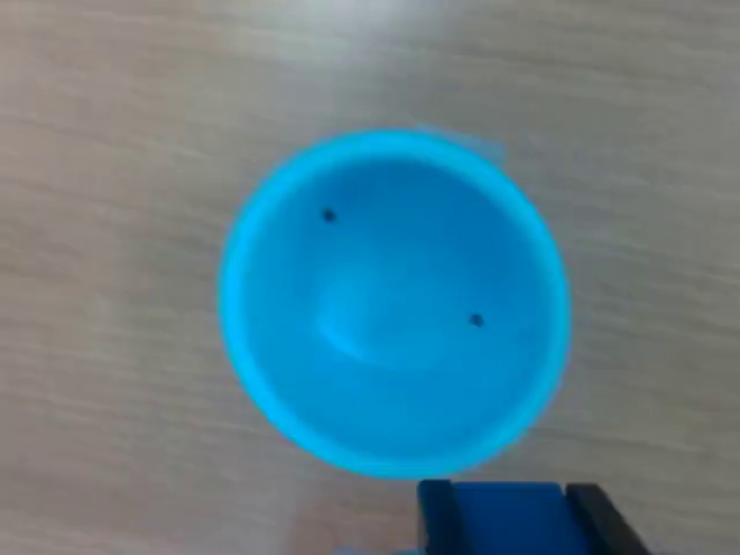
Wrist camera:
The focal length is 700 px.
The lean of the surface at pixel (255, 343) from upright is 3°.
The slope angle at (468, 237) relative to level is 16°.
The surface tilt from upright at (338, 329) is 82°.
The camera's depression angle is 76°.
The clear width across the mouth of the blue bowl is 9.2cm.
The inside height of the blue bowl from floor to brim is 7.2cm.
